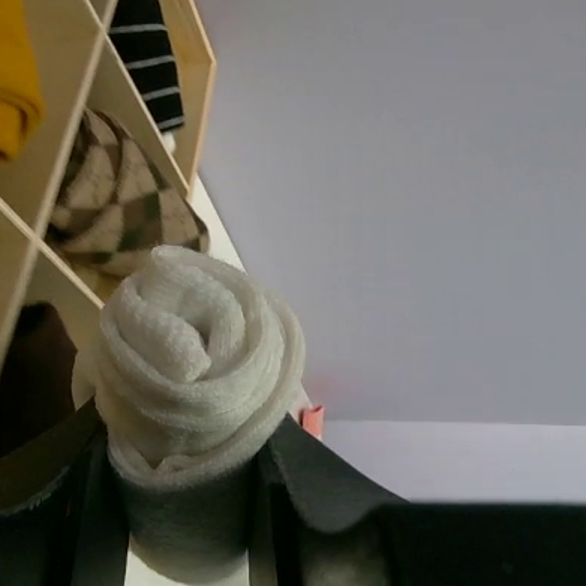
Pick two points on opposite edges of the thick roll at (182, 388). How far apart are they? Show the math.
Actual span ≈ 5.3 cm
Edges: (133, 536), (224, 264)
Span in pixels = √((224 − 133)² + (536 − 264)²) = 287 px
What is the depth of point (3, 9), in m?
0.18
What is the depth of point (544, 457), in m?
0.89
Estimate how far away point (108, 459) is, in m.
0.10
